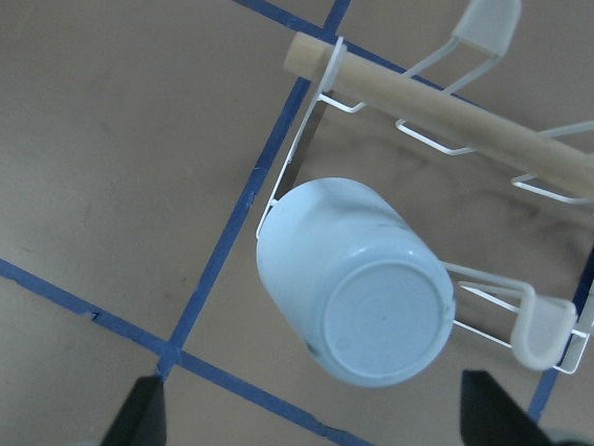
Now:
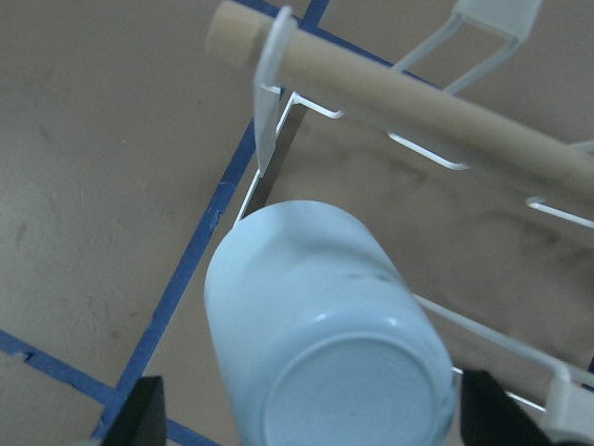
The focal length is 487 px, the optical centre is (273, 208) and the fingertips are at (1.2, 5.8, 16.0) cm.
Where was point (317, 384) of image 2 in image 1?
[360, 296]
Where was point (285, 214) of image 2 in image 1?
[323, 187]
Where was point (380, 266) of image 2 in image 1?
[399, 221]
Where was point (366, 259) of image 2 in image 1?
[389, 216]
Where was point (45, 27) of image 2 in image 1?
[103, 36]
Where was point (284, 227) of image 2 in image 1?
[324, 195]
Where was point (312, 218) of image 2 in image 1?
[345, 189]
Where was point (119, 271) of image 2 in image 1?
[171, 243]
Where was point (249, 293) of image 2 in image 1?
[305, 241]
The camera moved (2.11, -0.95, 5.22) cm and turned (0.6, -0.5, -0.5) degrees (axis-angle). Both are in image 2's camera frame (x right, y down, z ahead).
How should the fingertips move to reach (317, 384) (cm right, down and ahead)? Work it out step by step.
In image 1: (360, 296)
Lens distortion: small
Corrected for the turn = (360, 296) rotated by (-0.6, 0.5, 0.5) degrees = (364, 302)
Parallax in y = 302 - 384 = -82 px
Pixels from centre = 302 - 208 = 94 px
Depth = (focal length × move down - pixels from centre × move ahead) / parallax = (487 × (-0.95) - 94 × 5.22) / (-82) = (-462.65 - 490.68) / (-82) = -953.33 / (-82) = 11.6 cm
Right of the camera = (x - centre x) × depth / focal length = (317 - 273) × 11.6 / 487 = 1.0 cm
Down from the camera = (y - centre y) × depth / focal length = (384 - 208) × 11.6 / 487 = 4.2 cm
From the fingertips = (right, down, depth) - fingertips = (1.0, 4.2, 11.6) - (1.2, 5.8, 16.0) = (-0.2, -1.6, -4.4) cm
Between the fingers? no
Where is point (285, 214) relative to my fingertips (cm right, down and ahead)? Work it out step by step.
In image 1: (323, 187)
Lens distortion: small
Corrected for the turn = (323, 187) rotated by (-0.6, 0.5, 0.5) degrees = (327, 193)
Parallax in x = 327 - 285 = 42 px
Pixels from centre = 327 - 273 = 54 px
Depth = (focal length × move right - pixels from centre × move ahead) / parallax = (487 × 2.11 - 54 × 5.22) / 42 = (1027.57 - 281.88) / 42 = 745.69 / 42 = 17.8 cm
Right of the camera = (x - centre x) × depth / focal length = (285 - 273) × 17.8 / 487 = 0.4 cm
Down from the camera = (y - centre y) × depth / focal length = (214 - 208) × 17.8 / 487 = 0.2 cm
From the fingertips = (right, down, depth) - fingertips = (0.4, 0.2, 17.8) - (1.2, 5.8, 16.0) = (-0.8, -5.6, 1.8) cm
Between the fingers? no
